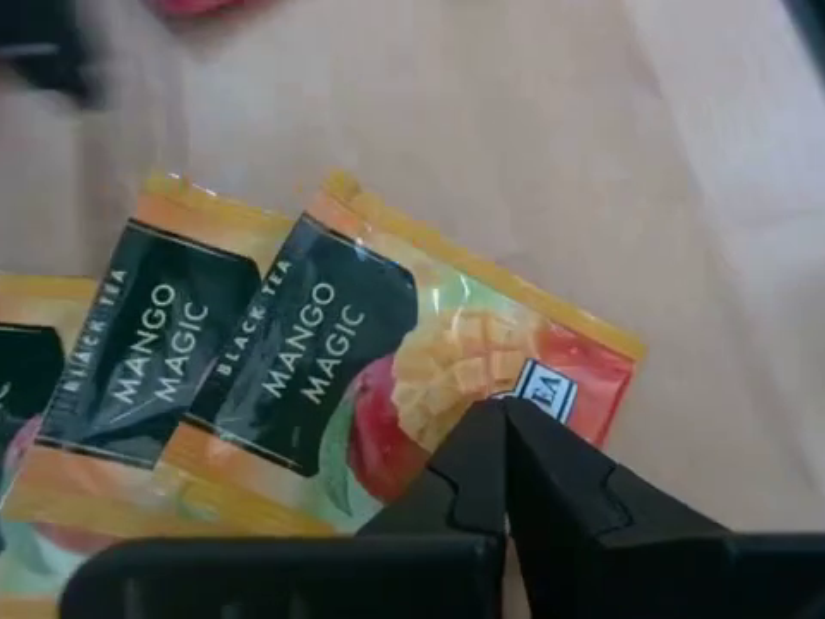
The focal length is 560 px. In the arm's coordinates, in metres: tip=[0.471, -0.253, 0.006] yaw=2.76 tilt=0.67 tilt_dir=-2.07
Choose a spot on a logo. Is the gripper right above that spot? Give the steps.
Logo: at (545, 387)
Going straight down, the gripper lands at: (493, 416)
Offset right in the image: about 0.011 m
Offset up in the image: about 0.007 m
Image right, in the arm's axes = (cos(yaw), sin(yaw)) = (cos(2.76), sin(2.76)) = (-0.928, 0.372)
Image up, in the arm's axes = (-sin(yaw), cos(yaw)) = (-0.372, -0.928)
Move = offset right * image right + offset up * image up = 0.011 * (-0.928, 0.372) + 0.007 * (-0.372, -0.928) = (-0.013, -0.002) m
New position = tip + move = (0.471, -0.253) + (-0.013, -0.002) = (0.458, -0.255) m
Length of the move = sqrt((-0.013)^2 + (-0.002)^2) = 0.013 m
Lined up (within 0.02 m)? 0.013 < 0.02, so yes
